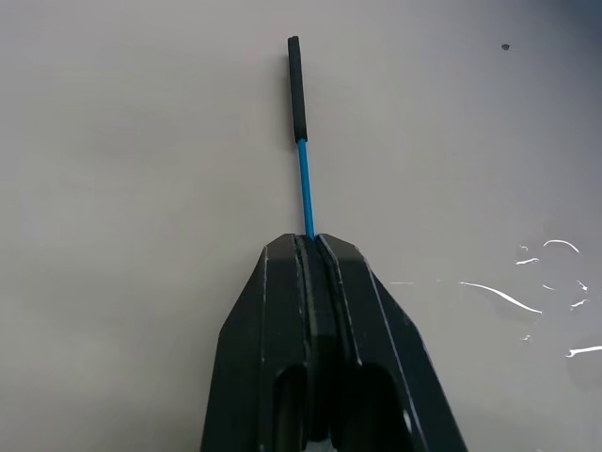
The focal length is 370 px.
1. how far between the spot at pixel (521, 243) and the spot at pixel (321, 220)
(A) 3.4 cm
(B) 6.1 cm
B
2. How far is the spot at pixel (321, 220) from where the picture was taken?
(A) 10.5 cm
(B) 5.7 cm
A
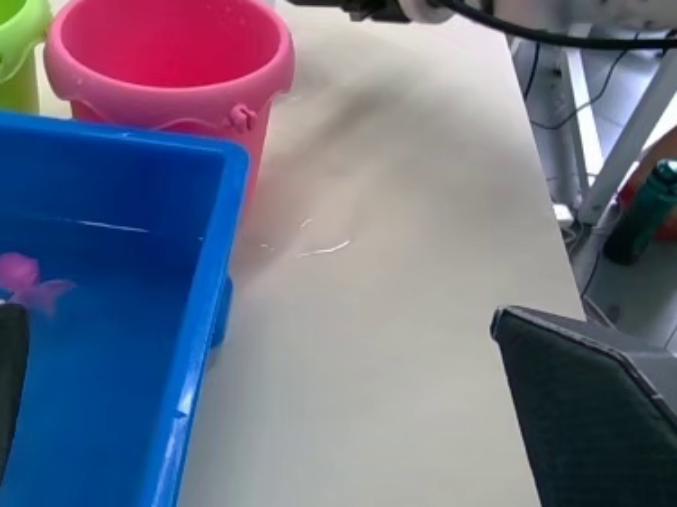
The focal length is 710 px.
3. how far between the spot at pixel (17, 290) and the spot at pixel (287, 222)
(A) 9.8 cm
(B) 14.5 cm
B
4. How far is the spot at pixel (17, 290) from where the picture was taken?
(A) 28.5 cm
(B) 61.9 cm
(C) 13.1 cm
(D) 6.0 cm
A
